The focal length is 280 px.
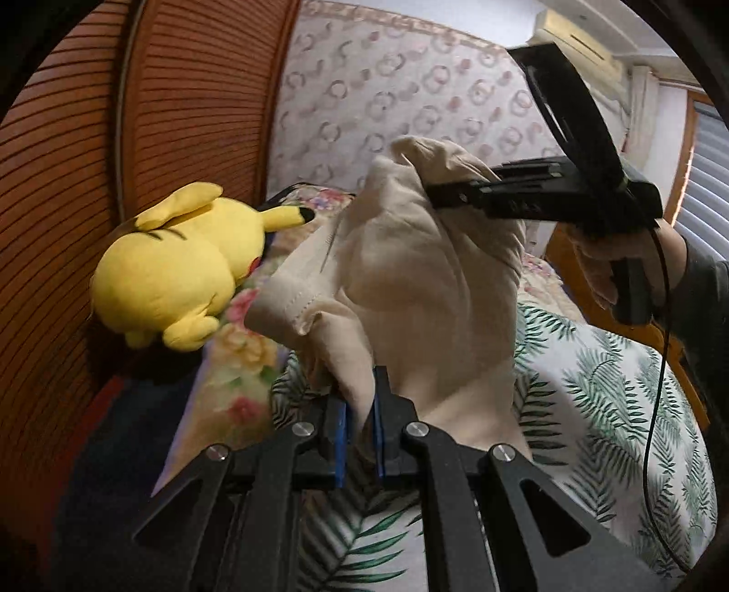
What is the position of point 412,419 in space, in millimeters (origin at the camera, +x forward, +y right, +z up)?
(82, 16, -37)

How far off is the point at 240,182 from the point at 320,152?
1.104 meters

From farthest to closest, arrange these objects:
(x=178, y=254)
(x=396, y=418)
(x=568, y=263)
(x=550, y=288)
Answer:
(x=568, y=263) > (x=550, y=288) > (x=178, y=254) > (x=396, y=418)

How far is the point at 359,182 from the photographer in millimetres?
1856

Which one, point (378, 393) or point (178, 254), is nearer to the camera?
point (378, 393)

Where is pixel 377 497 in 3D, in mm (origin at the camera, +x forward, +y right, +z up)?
(124, 8, -105)

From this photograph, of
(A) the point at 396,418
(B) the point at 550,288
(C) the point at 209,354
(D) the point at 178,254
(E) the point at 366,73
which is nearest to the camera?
(A) the point at 396,418

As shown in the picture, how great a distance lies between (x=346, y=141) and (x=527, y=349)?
1863mm

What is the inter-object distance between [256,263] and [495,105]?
6.302 feet

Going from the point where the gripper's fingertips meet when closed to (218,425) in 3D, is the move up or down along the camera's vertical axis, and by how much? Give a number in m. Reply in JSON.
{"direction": "down", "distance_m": 0.145}

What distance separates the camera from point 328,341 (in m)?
0.106

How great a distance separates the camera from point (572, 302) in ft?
3.446

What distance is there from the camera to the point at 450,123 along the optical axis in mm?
1555

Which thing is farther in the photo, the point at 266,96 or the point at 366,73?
the point at 366,73

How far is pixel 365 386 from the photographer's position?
0.097m

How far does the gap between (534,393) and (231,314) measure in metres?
0.485

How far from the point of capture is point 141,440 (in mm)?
278

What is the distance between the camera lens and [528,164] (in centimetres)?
19.3

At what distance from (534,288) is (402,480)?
4.024 feet

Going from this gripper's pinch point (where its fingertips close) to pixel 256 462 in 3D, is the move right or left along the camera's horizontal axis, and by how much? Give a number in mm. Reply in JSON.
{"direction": "left", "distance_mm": 29}

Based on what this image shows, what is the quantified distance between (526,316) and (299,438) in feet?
1.040

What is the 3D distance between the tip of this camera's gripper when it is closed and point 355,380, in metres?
0.034

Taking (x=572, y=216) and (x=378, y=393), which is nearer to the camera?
(x=378, y=393)

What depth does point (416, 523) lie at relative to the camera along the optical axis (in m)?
0.114

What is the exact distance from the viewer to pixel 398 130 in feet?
5.325

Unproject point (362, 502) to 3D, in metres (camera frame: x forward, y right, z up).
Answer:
(0.120, 0.000, -0.105)

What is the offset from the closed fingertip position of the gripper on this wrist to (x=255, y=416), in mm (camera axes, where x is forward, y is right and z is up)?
(244, -159, -136)
